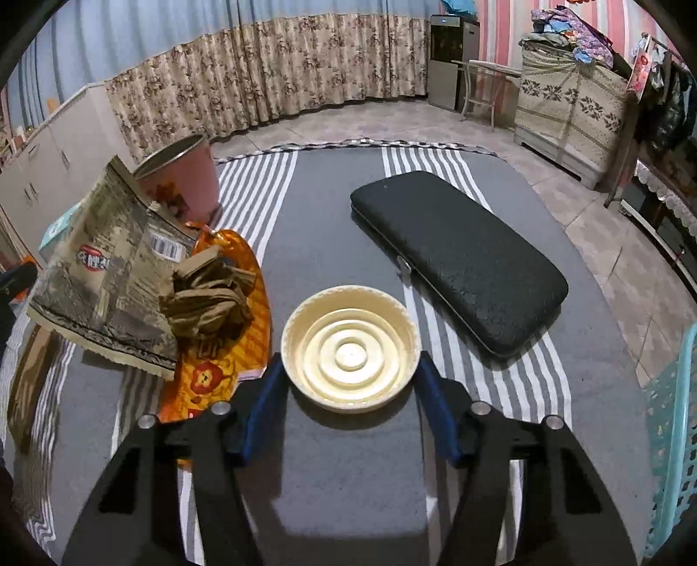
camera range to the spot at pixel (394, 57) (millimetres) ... 1814
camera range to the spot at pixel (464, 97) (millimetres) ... 1841
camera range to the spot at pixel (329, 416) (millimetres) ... 110
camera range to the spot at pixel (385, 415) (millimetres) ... 108
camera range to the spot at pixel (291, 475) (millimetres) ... 92
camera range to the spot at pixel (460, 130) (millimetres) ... 1612
